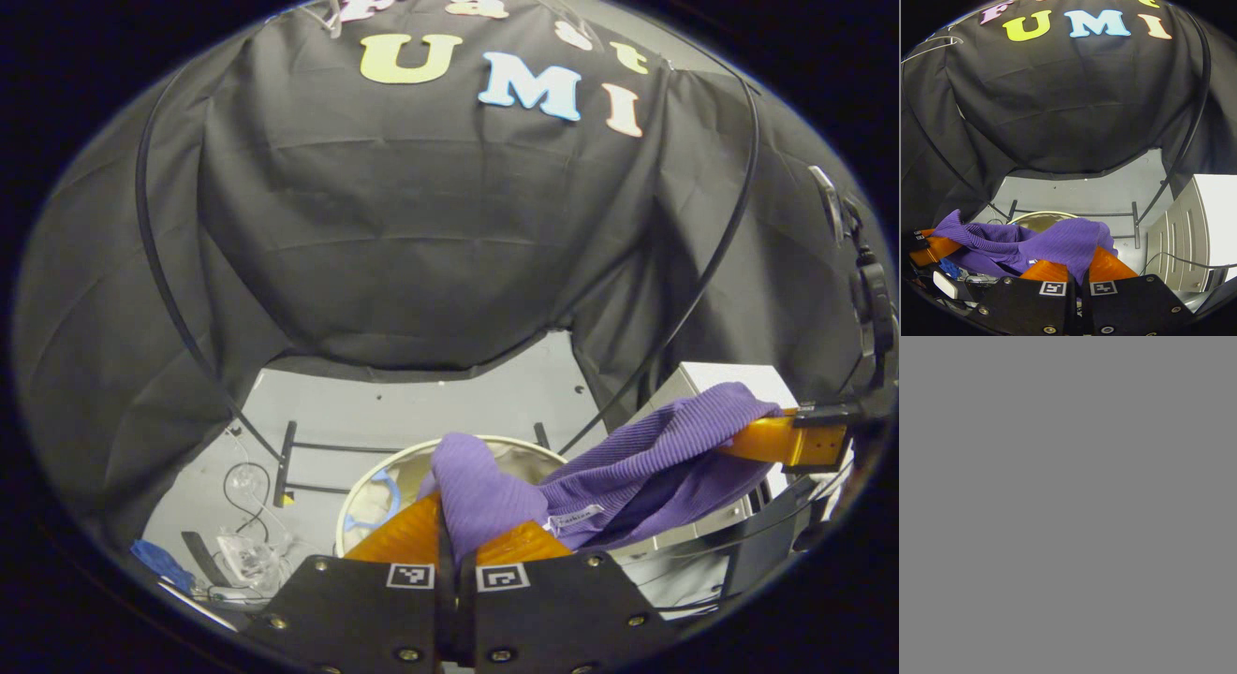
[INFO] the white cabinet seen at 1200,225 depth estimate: 9.7 inches.
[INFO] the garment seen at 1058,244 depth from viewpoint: 4.1 inches.
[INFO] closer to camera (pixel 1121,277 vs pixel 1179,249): Pixel 1121,277.
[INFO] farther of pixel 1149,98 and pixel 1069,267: Pixel 1149,98.
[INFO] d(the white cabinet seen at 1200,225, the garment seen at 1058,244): 14.8 inches.
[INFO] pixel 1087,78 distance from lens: 30.1 inches.
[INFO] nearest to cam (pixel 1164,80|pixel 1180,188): Pixel 1164,80.
